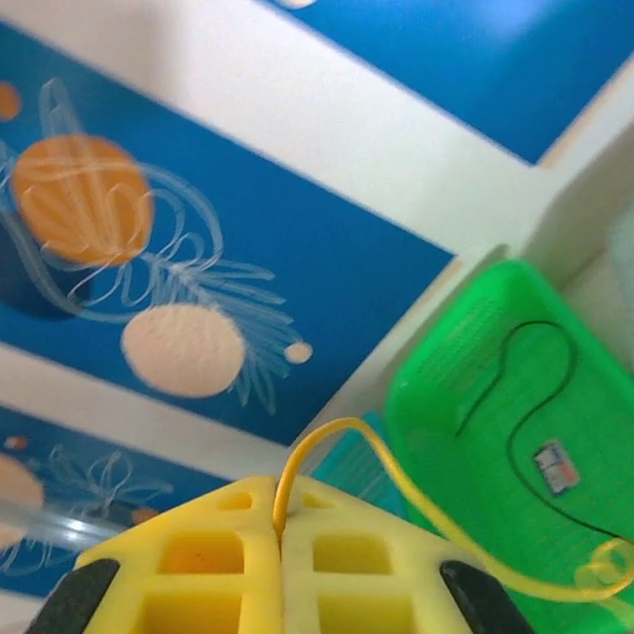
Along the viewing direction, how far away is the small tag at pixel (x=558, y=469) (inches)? The camera is 20in from the small tag at pixel (x=558, y=469).
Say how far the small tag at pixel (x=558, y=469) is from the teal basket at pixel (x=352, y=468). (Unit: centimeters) Looks like 29cm.
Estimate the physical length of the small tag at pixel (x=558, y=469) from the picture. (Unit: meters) Around 0.05m, longest side.
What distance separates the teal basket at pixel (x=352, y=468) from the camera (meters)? Maybe 0.75m.
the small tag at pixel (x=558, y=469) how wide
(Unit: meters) Looks like 0.03m.
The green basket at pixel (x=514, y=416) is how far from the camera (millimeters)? The depth is 600mm.
